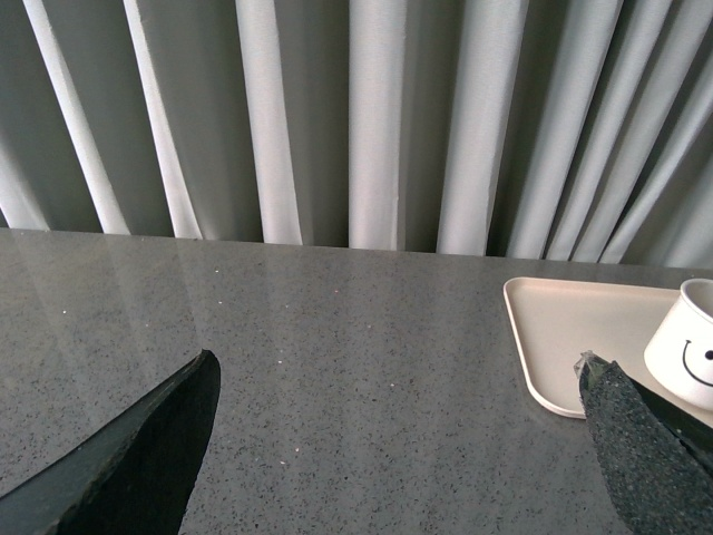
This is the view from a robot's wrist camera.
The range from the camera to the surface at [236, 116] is 60.7 cm.
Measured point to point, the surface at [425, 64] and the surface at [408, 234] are 23.4 cm apart.
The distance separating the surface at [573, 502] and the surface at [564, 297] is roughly 28.6 cm.
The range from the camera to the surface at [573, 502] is 33.0 cm.
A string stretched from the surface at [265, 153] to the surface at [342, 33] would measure 17.4 cm.
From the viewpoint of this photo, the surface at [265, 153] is 58.6 cm away.
